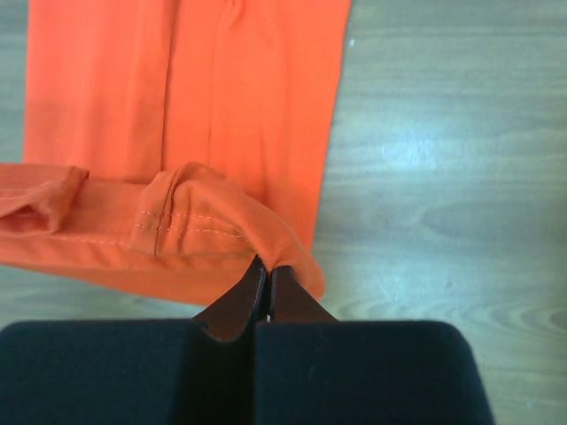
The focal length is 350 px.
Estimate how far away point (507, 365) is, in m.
0.25
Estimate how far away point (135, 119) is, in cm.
24.4
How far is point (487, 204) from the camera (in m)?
0.24
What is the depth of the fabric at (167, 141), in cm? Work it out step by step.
Physical size ≈ 22.3 cm
Opposite edges: (25, 129), (325, 156)
Size in the image = √((325 - 25)² + (156 - 129)²) = 301 px
Distance from the camera = focal length · physical size / size in the image = 350 · 22.3 / 301 = 25.9 cm
